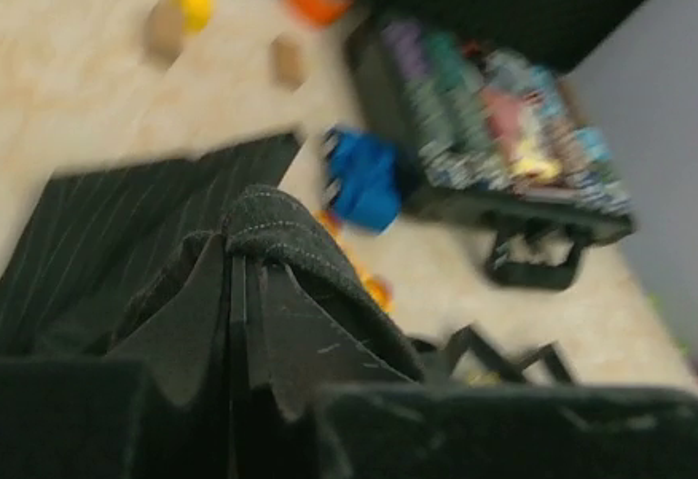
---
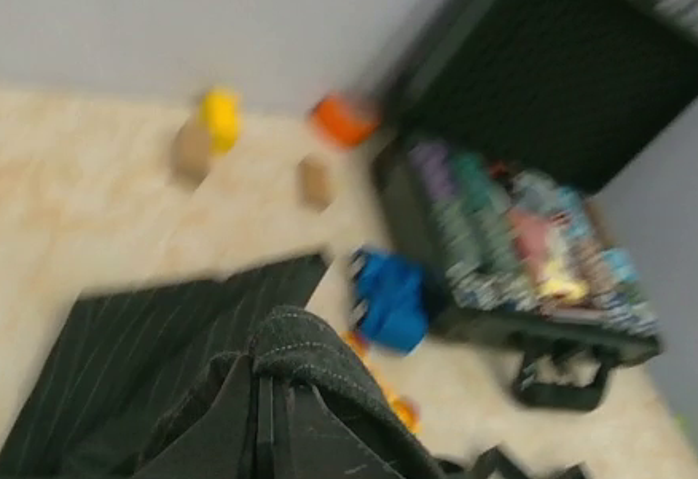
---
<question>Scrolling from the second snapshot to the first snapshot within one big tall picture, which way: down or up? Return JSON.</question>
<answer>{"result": "down"}</answer>
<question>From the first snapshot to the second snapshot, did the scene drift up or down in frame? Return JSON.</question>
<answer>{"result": "down"}</answer>
